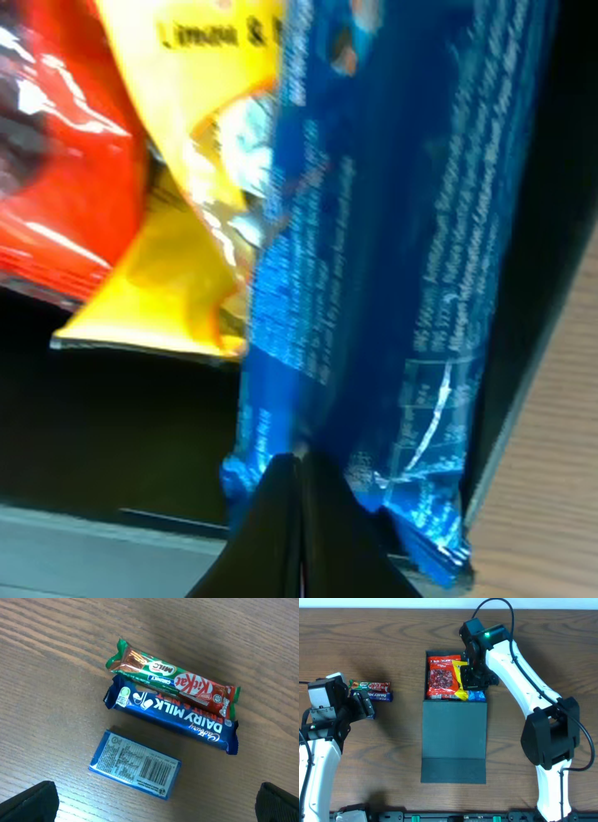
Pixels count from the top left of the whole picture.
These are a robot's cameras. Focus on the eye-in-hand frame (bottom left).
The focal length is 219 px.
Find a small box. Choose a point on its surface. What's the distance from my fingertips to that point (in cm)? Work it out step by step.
Where the fingertips would meet: at (152, 794), depth ≈ 9.5 cm
Small box: at (134, 763), depth ≈ 19.5 cm
Ahead = object depth - fingertip depth = 19.5 - 9.5 = 10.0 cm
Right of the fingertips ≈ -1.7 cm
Down from the fingertips ≈ 0.7 cm
Distance = √(ahead² + right² + down²) = √(10.0² + (-1.7)² + 0.7²) = 10.2 cm
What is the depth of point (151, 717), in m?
0.22
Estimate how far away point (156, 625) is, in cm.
25.1
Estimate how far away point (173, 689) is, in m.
0.22
